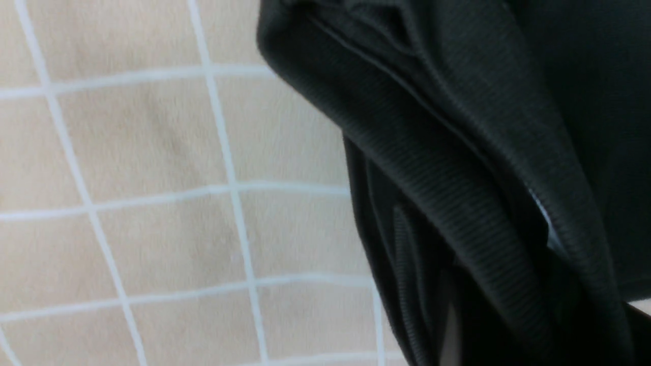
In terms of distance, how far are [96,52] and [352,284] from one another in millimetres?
120

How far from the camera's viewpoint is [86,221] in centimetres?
16.0

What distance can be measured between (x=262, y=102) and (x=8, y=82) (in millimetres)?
76

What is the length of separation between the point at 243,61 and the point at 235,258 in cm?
7.2

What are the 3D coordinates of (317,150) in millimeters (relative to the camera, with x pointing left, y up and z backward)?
(4, 13, -158)

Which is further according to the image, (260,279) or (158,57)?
(260,279)

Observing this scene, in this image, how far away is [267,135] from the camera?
15.4cm

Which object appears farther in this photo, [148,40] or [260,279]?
[260,279]

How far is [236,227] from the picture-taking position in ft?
0.546

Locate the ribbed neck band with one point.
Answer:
(457, 168)

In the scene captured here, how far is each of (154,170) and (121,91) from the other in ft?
0.090

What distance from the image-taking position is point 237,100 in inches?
5.83

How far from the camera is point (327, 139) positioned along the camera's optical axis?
0.157 metres

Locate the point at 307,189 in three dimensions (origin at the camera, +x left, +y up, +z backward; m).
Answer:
(0.007, 0.000, -0.164)

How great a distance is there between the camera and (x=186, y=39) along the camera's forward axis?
139mm

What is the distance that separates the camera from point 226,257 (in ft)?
0.561

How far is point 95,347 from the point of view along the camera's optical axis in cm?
18.1
